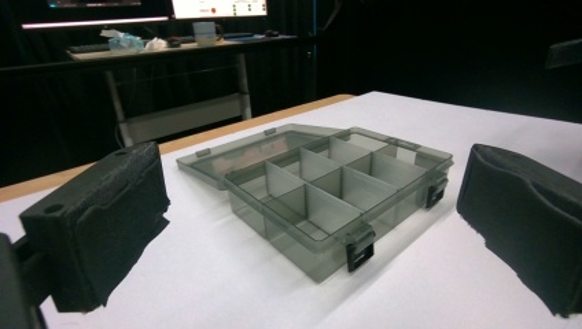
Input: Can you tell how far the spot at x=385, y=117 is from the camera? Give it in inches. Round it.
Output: Around 22in.
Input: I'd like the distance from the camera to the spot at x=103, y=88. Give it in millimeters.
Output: Estimated at 1505mm.
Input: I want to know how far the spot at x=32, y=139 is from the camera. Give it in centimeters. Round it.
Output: Approximately 125cm.
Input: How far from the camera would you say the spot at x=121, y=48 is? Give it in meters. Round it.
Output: About 1.15m from the camera.
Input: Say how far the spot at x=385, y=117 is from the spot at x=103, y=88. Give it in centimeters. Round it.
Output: Straight line: 150cm.
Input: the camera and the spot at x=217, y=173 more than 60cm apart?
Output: Nope
